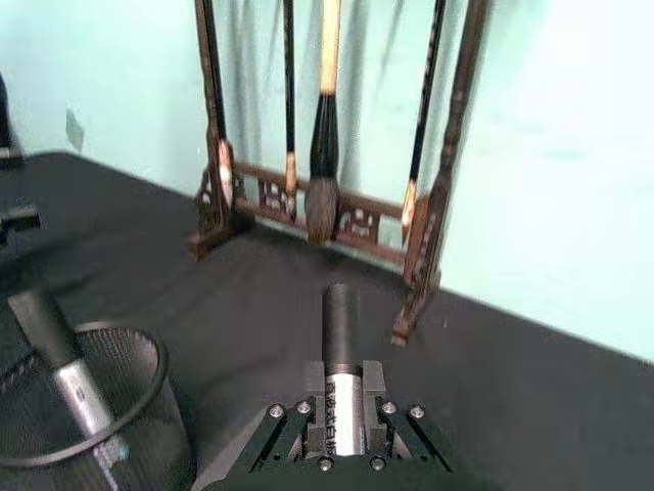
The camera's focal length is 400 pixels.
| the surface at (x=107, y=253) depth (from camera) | 473 millimetres |
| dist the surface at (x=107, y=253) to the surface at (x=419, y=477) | 469 millimetres |
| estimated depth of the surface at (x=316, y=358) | 343 millimetres |
